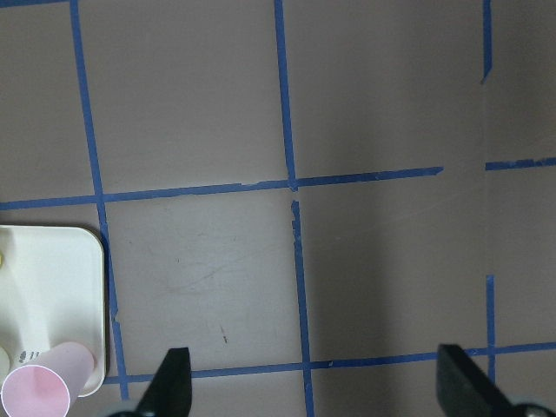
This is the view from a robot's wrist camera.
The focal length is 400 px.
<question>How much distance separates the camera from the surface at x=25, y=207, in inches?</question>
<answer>Somewhere near 19.8 in.</answer>
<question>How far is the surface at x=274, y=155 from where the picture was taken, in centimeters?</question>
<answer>It's about 49.6 cm away.</answer>
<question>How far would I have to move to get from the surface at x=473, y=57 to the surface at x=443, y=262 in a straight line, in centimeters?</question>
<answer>About 25.3 cm apart.</answer>
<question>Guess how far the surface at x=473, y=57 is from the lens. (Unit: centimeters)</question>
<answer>Close to 48.3 cm.</answer>
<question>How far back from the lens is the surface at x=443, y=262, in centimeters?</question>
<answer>Its depth is about 51.2 cm.</answer>
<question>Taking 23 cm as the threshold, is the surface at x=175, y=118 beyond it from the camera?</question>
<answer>Yes</answer>
